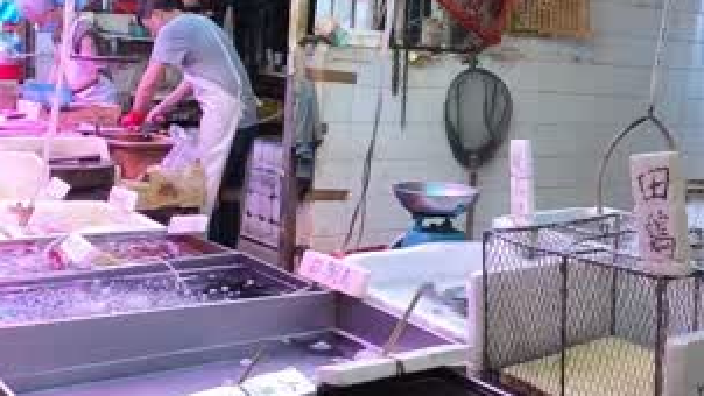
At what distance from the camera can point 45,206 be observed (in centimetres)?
350

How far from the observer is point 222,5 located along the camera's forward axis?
7.67 m

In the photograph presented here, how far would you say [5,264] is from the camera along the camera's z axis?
287 cm

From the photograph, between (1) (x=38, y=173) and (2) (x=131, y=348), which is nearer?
(2) (x=131, y=348)

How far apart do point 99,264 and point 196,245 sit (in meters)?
0.38

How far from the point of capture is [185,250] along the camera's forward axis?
10.1ft

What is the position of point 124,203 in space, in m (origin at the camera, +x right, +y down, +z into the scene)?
(-0.80, 0.02, 3.50)

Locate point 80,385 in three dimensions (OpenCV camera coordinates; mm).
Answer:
(-553, 384, 2035)

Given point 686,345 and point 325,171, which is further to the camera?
point 325,171

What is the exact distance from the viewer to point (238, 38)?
310 inches

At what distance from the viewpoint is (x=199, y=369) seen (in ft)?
7.09

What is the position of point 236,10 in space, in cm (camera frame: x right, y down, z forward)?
(-91, -149, 774)

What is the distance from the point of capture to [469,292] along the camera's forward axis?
6.64 feet

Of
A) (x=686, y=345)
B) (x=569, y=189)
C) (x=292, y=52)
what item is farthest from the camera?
(x=569, y=189)

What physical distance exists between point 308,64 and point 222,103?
3.74 ft

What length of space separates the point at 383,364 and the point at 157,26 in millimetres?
4781

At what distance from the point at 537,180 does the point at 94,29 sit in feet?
13.0

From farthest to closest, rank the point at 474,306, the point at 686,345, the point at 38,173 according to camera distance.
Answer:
1. the point at 38,173
2. the point at 474,306
3. the point at 686,345

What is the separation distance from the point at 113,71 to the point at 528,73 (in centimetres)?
381

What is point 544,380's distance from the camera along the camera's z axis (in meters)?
2.00

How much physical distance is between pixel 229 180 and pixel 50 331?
14.4 ft

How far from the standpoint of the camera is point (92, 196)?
511 centimetres

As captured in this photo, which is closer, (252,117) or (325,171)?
(325,171)
